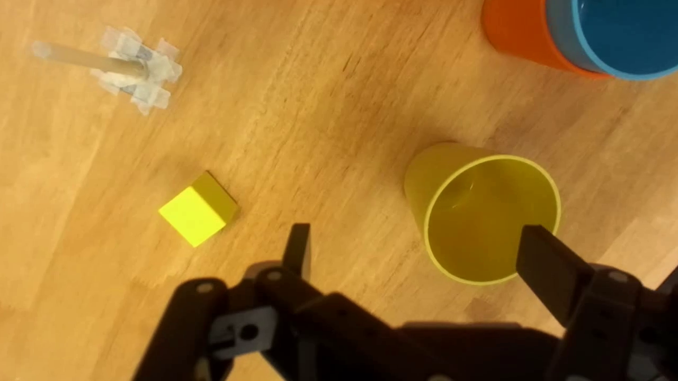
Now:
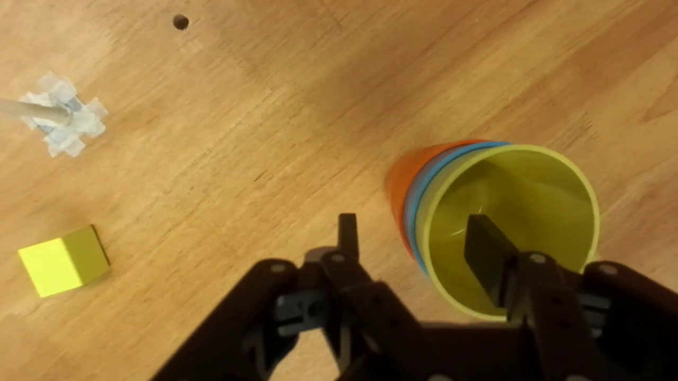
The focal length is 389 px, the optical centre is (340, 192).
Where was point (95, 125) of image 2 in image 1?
[171, 68]
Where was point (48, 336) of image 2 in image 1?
hidden
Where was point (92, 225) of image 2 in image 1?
[207, 171]
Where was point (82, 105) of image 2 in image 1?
[152, 51]
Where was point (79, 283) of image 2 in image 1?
[221, 226]
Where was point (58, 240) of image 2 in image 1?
[188, 189]
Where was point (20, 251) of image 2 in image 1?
[159, 210]
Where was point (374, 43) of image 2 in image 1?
out of view
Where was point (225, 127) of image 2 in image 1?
[297, 22]
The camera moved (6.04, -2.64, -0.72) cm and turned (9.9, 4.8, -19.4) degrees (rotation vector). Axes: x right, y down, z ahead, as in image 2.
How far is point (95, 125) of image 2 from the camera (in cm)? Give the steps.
In image 1: (171, 68)
Lens distortion: small
Without the rotation = (171, 68) rotated by (-9.9, -4.8, 19.4) degrees = (181, 82)
Shift in x = 181 − 95 = 86 px
Pixels from centre = 181 − 340 = -159 px
Depth = (focal length × move right − pixels from centre × move ahead) / shift = (389 × 6.04 − (-159) × (-0.72)) / 86 = (2349.56 − 114.48) / 86 = 2235.08 / 86 = 26.0 cm
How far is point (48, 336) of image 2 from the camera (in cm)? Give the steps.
In image 1: hidden, so can't triangulate
Estimated depth ≈ 28.3 cm
